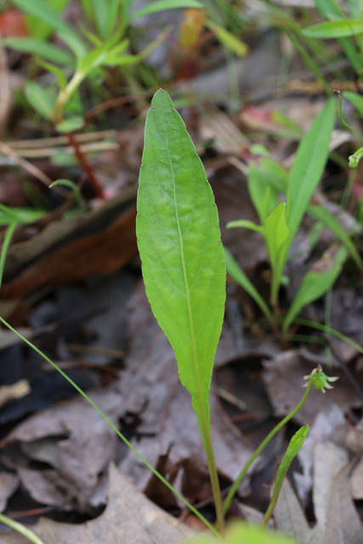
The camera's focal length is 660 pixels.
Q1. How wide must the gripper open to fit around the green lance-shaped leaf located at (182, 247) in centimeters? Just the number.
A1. 1.9

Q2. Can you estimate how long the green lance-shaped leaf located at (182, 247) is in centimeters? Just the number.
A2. 8.3

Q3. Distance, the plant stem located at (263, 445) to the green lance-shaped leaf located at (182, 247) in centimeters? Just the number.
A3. 5.4

